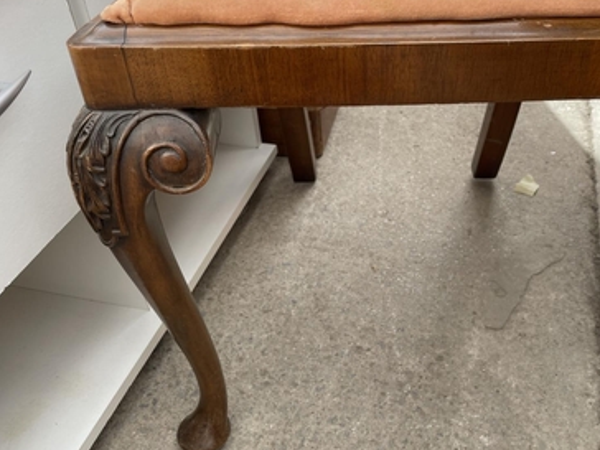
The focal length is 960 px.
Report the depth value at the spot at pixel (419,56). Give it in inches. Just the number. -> 26.8
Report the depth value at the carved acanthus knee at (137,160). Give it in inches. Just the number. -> 27.9
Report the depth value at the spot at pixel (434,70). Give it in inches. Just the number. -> 27.1
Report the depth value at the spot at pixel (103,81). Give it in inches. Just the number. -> 27.2
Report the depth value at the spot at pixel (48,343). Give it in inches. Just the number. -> 38.1
